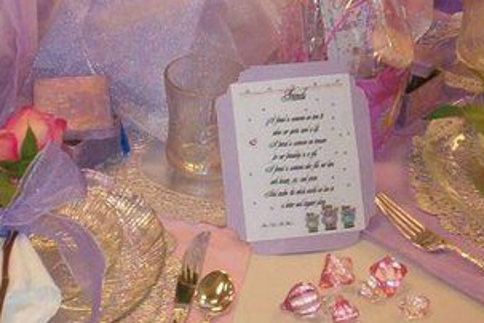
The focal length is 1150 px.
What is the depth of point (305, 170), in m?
1.14
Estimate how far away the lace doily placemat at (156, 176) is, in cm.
122.9
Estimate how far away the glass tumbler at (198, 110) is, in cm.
124.7
